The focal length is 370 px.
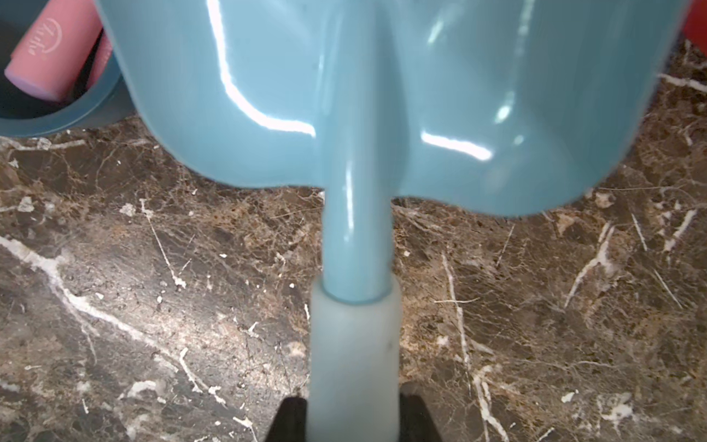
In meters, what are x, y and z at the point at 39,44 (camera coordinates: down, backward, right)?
(-0.085, -0.185, -0.162)

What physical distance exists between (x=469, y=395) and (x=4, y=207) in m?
0.348

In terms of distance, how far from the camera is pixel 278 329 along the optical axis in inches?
10.49

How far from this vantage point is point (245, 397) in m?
0.269

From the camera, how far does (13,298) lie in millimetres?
246

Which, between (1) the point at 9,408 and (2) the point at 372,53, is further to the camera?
(1) the point at 9,408

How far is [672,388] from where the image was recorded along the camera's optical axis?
1.003 ft

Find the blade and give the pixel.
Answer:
(398, 80)

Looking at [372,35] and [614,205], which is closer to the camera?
[372,35]

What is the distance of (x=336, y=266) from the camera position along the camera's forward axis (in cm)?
7.1

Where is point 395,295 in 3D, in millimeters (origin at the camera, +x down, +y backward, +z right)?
(14, -75, 9)

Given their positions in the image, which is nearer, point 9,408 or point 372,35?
point 372,35

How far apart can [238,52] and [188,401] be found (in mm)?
267

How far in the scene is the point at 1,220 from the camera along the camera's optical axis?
0.790ft

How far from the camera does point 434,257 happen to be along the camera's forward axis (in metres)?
0.274

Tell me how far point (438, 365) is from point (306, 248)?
0.130 metres

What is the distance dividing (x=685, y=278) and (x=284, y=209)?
32.4 centimetres

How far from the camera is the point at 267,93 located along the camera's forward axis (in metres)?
0.066
